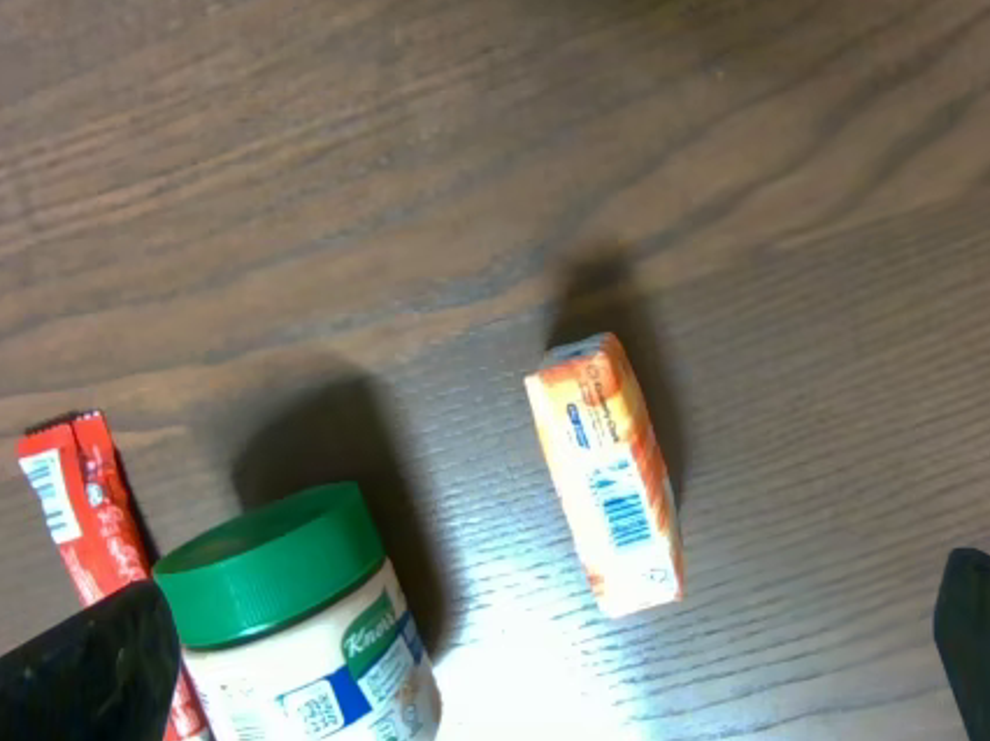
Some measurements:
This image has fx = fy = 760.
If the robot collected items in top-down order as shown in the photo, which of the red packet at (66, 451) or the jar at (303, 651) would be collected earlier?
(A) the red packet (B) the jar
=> (A) the red packet
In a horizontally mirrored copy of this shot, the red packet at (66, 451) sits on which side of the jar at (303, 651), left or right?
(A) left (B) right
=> (B) right
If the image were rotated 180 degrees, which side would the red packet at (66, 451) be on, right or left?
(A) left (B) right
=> (B) right
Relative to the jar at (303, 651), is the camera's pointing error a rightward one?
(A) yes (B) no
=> (A) yes
